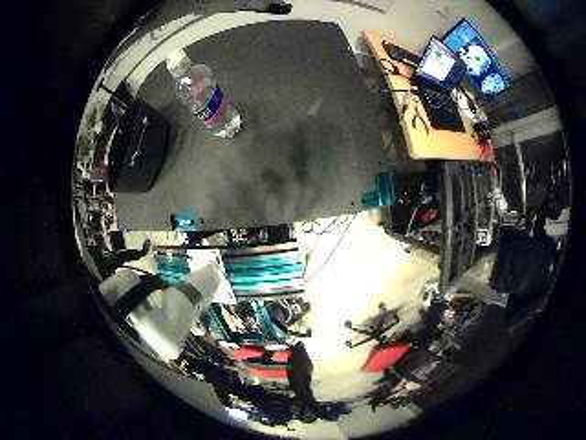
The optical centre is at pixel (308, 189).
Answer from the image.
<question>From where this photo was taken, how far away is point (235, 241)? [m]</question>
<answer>About 0.398 m from the camera.</answer>
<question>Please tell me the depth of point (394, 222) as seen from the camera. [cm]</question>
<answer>It's 108.0 cm away.</answer>
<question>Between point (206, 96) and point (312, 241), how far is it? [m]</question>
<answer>Roughly 1.170 m.</answer>
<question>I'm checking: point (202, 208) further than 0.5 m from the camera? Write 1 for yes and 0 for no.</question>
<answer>0</answer>
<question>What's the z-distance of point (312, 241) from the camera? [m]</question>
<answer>Maybe 1.146 m.</answer>
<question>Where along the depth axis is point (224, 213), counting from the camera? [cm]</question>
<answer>That's 27.8 cm.</answer>
